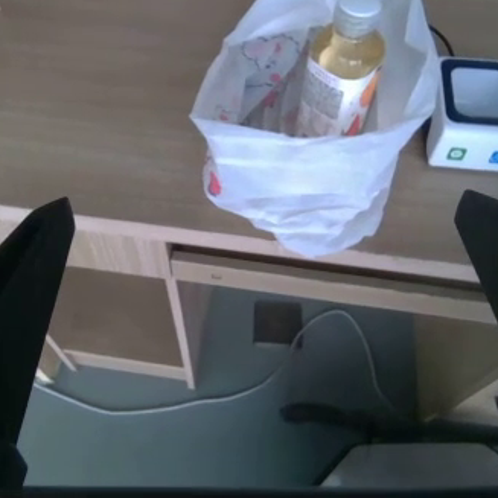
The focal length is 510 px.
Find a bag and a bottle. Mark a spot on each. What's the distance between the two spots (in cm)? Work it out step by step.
Bag: pixel (305, 186), depth ≈ 43.9 cm
Bottle: pixel (346, 54), depth ≈ 45.1 cm
Difference in the image plane ≈ 12.6 cm
Depth difference = 45.1 − 43.9 = 1.2 cm
Distance = √(difference in the image plane² + depth difference²) = √(12.6² + 1.2²) = 12.7 cm
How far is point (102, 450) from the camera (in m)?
1.07
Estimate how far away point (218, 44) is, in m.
0.68
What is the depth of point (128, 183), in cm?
54.8
